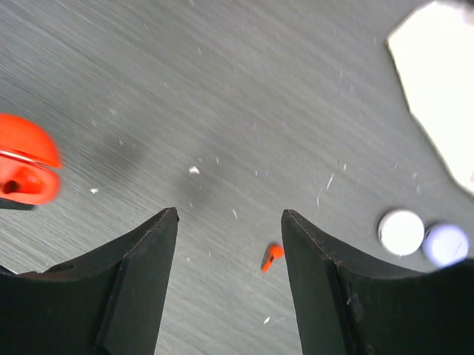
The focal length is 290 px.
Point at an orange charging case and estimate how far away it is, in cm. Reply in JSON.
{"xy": [28, 151], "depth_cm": 13.8}
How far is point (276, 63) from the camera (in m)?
0.325
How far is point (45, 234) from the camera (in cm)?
29.9
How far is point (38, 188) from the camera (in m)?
0.150
